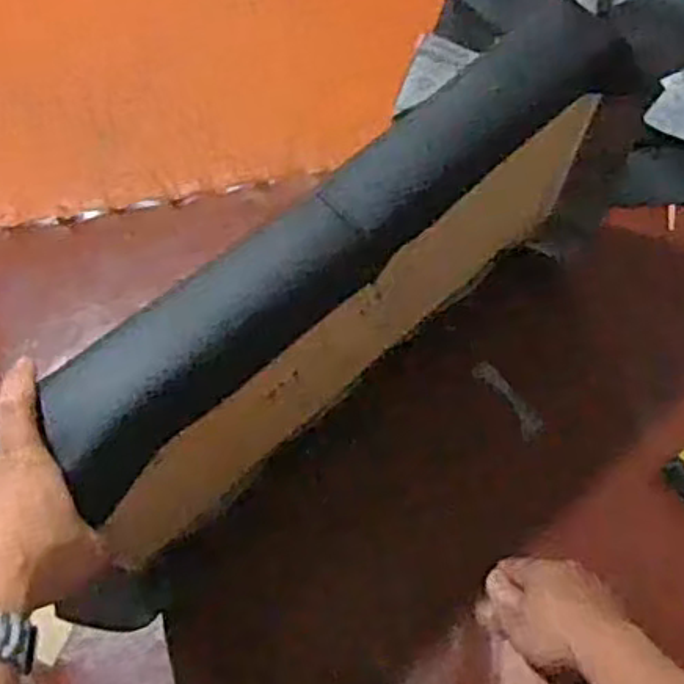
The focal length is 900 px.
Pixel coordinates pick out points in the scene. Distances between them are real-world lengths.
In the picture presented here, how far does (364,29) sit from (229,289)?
617 millimetres

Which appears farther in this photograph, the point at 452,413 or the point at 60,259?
the point at 60,259

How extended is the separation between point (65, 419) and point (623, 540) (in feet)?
1.765

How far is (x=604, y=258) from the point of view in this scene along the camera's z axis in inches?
36.08

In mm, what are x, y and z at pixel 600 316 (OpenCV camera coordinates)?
(265, -27, 910)

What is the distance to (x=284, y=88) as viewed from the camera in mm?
1074

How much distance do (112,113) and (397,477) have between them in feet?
1.905

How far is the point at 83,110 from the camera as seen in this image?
110.8 centimetres

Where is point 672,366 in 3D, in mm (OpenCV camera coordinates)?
(335, 24, 900)

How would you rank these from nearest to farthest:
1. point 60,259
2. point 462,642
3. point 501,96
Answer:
point 501,96 < point 462,642 < point 60,259

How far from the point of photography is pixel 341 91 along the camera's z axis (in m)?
1.057

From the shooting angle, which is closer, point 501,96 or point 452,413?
point 501,96

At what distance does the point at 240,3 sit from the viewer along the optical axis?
113.3 cm

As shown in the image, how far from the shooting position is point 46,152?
1089mm

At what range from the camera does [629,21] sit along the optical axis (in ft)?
3.470

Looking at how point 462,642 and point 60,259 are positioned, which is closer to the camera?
point 462,642

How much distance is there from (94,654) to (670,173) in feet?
2.484

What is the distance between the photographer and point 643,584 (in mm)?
826

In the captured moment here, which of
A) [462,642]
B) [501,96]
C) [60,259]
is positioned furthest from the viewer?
[60,259]

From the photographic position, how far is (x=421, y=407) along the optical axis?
874 millimetres

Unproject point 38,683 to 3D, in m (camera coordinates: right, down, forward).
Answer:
(-0.263, 0.296, 0.834)

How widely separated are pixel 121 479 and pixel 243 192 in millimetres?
524

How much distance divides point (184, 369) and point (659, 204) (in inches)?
24.36
